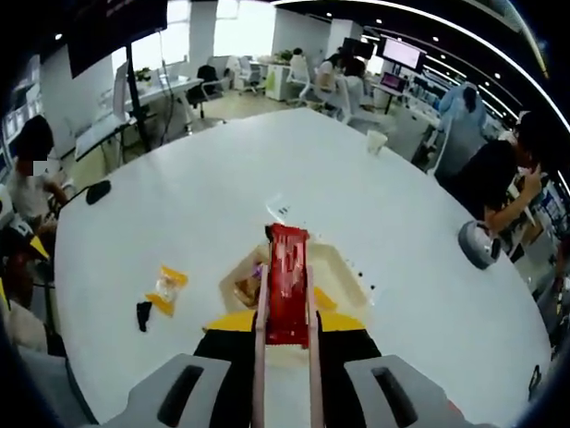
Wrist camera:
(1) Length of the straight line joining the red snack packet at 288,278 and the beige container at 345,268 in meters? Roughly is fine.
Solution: 0.20 meters
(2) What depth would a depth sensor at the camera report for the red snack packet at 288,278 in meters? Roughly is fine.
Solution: 0.12 meters
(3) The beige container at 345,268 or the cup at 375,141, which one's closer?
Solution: the beige container
